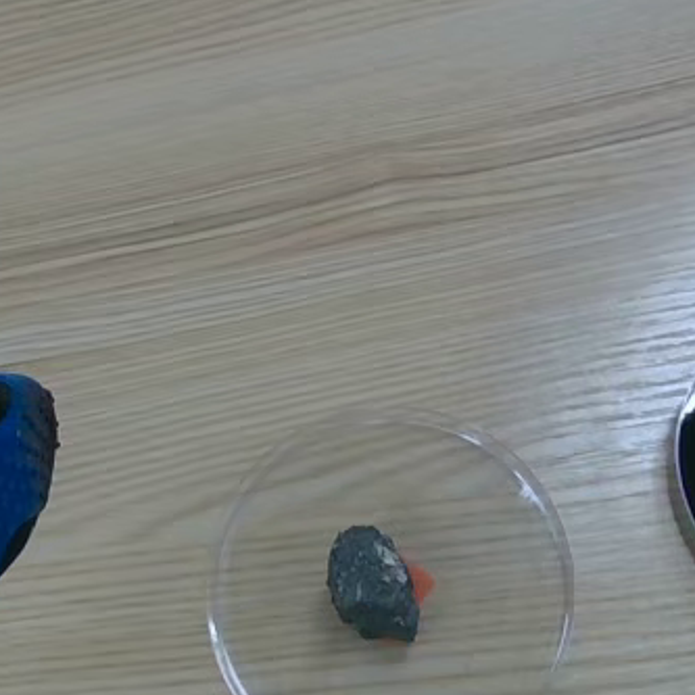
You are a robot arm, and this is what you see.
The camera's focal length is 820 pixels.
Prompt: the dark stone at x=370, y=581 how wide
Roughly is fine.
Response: 19 millimeters.

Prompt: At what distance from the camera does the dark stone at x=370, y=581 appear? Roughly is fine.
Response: 190 millimeters.

